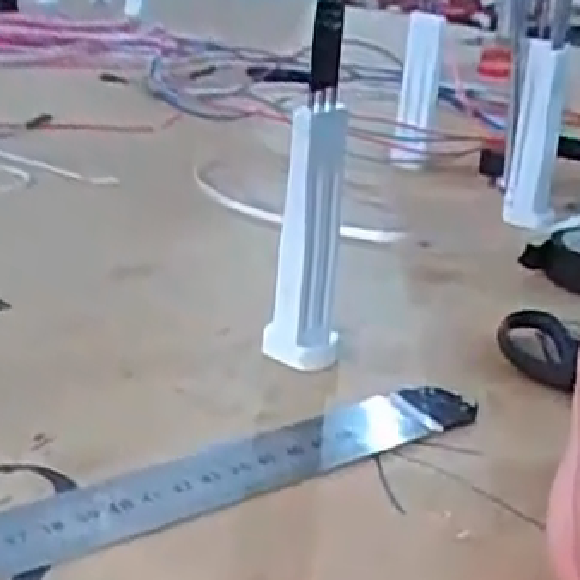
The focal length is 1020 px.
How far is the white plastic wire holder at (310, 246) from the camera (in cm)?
37.0
